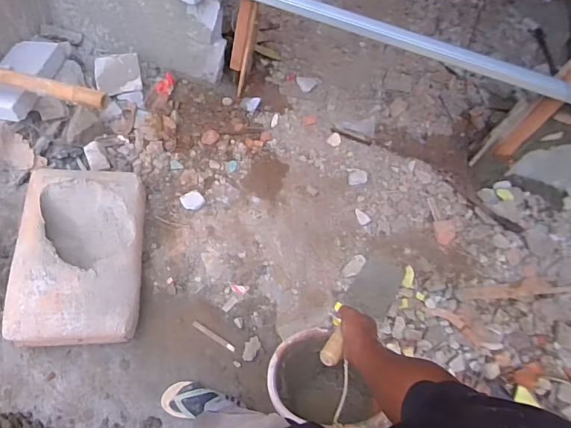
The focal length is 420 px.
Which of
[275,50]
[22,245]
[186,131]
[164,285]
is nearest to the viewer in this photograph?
[22,245]

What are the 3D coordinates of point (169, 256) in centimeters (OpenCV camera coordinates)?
(-41.9, 15.1, 146.7)

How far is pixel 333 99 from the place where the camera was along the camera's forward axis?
2.093 m

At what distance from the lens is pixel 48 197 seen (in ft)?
4.420

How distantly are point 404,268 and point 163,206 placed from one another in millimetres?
944

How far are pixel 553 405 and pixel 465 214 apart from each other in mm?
730

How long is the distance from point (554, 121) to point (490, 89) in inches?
22.00

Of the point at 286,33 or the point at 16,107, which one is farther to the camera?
the point at 286,33

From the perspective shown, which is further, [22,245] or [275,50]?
[275,50]

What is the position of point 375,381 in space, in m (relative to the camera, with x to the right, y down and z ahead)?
(0.124, 0.236, 0.606)

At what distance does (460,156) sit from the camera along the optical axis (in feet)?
6.835

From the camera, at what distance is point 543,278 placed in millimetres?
1768

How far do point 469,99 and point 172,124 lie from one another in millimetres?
1544

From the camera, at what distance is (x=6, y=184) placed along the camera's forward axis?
1434 millimetres

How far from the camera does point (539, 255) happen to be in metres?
1.800

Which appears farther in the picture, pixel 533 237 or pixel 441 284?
pixel 533 237

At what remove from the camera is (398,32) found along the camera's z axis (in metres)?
1.719

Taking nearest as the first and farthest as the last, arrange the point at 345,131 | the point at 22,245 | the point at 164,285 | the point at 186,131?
1. the point at 22,245
2. the point at 164,285
3. the point at 186,131
4. the point at 345,131

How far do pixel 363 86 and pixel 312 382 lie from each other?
1539 mm

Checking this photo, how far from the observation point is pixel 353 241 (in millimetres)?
1649

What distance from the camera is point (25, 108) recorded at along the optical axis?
151.2 centimetres

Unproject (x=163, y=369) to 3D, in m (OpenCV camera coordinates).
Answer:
(-0.399, 0.504, 1.311)

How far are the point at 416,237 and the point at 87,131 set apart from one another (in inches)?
53.83
